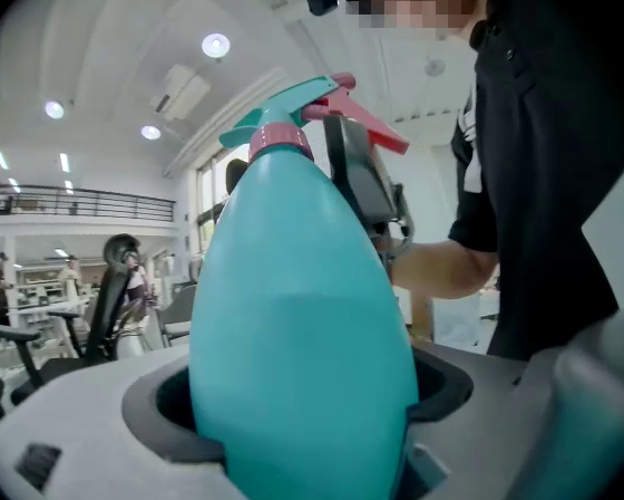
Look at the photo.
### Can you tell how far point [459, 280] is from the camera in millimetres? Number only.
230

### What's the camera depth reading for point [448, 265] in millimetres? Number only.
233

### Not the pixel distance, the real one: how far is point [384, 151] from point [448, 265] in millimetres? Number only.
2694

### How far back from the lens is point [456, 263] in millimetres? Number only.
230

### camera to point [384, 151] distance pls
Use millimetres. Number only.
2269

